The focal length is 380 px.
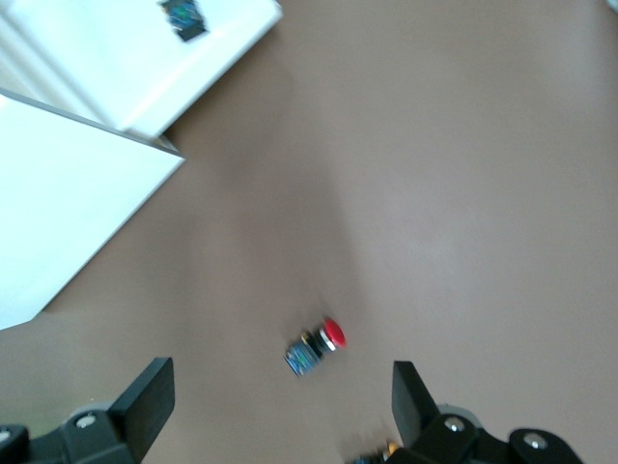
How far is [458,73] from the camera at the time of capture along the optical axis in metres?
0.469

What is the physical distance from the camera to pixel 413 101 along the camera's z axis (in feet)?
1.571

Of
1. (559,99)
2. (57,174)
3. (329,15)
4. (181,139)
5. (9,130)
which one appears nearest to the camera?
(9,130)

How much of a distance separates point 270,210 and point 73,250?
0.897 ft

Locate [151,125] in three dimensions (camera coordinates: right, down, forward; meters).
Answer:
(-0.196, -0.132, 0.454)

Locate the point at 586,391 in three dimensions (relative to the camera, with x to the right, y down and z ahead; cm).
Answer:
(34.1, 19.6, 45.9)

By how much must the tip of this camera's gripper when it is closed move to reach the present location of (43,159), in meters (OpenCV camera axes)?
(-0.239, -0.128, 0.182)

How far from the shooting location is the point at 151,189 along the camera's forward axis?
0.530m

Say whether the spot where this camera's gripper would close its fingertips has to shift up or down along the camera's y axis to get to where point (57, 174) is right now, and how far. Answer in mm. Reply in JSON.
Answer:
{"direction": "up", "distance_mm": 119}

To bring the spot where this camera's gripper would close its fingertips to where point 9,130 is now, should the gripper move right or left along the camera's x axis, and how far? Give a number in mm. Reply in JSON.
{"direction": "left", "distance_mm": 232}

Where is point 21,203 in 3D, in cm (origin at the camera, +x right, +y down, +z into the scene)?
(-28.9, -3.0, 36.9)

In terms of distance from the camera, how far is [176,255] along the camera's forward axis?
0.539m

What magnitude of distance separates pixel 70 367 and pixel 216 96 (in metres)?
0.471

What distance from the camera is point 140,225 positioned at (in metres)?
0.546

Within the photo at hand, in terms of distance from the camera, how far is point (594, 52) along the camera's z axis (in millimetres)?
444

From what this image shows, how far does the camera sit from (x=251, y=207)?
1.700 ft

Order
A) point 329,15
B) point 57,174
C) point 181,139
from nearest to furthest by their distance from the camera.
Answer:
1. point 57,174
2. point 329,15
3. point 181,139

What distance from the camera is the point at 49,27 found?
464 millimetres

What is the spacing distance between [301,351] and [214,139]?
0.312 m

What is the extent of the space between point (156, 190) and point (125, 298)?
0.168 meters

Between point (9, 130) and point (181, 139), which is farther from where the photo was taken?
point (181, 139)

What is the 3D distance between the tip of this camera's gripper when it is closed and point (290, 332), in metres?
0.361

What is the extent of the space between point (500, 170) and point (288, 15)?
344 millimetres

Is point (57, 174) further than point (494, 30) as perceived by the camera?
No

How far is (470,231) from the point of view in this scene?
1.554 ft

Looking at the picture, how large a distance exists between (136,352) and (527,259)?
1.832ft

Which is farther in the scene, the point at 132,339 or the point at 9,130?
the point at 132,339
